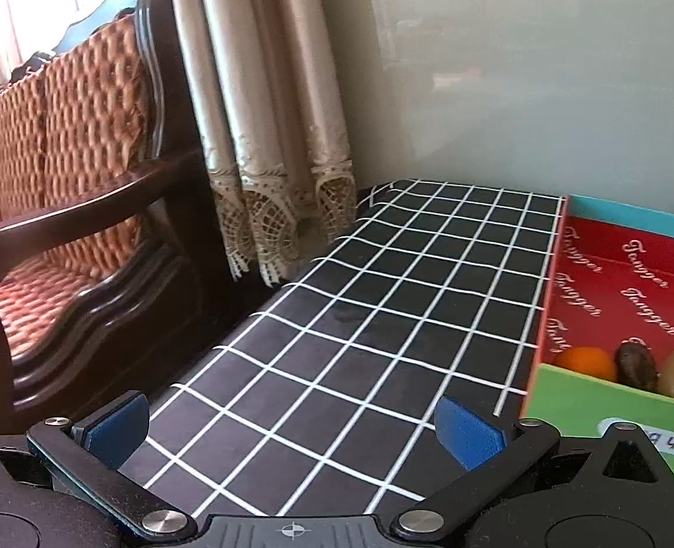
The camera sees point (x=374, y=391) at a depth of twenty-seven centimetres.
The distance separating point (x=337, y=362) and point (x=498, y=325) is roughly twelve centimetres.
The camera sees point (x=337, y=362) at a depth of thirty centimetres.
